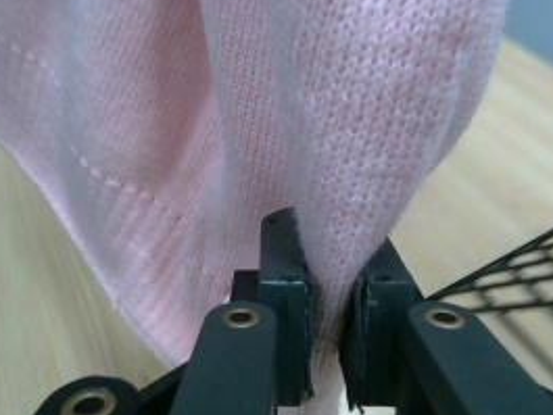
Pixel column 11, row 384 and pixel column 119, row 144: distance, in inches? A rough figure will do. Around 7 in
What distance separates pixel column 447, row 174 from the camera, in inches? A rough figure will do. Around 14 in
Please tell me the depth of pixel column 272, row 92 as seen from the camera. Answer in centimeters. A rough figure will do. Around 9 cm
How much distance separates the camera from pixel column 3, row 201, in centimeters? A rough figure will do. Around 32 cm
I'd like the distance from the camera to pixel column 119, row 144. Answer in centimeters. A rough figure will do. Around 14 cm
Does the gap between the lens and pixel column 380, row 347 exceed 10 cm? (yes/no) No
